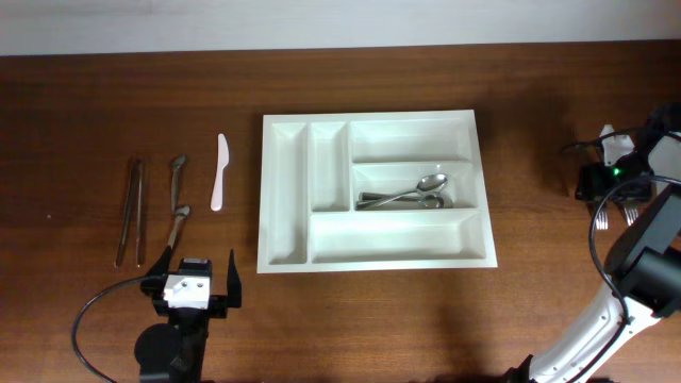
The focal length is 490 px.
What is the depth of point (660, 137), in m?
0.69
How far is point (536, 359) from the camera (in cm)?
69.5
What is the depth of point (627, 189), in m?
0.83
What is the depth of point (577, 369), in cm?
63.7
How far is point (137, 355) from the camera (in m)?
0.58
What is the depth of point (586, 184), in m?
0.88
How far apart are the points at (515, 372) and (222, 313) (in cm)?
44.1
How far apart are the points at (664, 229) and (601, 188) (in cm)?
34.2
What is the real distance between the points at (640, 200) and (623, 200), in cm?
2.8
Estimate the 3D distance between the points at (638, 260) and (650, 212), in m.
0.06
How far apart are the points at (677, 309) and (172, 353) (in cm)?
58.4
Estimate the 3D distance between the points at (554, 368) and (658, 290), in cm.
17.9
